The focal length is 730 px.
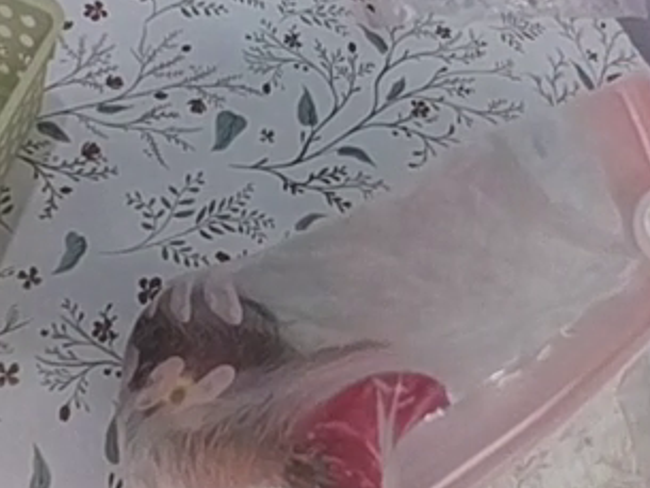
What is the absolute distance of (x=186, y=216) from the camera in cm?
42.3

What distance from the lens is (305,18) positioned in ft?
1.72

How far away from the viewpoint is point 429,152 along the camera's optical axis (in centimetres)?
51.0

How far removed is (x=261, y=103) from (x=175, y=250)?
0.407 ft

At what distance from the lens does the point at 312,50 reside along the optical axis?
51.2cm

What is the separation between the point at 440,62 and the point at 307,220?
0.632 feet

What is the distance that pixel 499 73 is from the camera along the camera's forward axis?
1.879ft

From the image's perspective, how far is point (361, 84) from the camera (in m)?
0.52

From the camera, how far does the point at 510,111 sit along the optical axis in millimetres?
560

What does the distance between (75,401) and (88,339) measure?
3.4 centimetres

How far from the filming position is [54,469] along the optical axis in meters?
0.34

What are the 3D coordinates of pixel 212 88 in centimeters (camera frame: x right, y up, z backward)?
(-7.5, 10.1, -46.7)

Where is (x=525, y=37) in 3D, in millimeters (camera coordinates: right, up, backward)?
(177, 183, -609)

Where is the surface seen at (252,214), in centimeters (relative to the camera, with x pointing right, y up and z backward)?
(-4.4, 1.8, -43.9)

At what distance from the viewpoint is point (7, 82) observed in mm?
402
